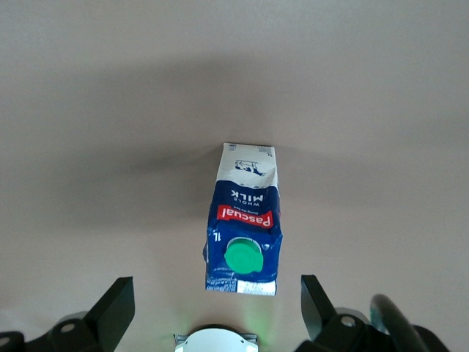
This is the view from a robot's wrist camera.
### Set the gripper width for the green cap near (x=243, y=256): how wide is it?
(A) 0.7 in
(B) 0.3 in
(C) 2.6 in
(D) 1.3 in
D

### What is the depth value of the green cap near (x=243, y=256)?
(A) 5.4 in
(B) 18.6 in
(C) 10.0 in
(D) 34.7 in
C

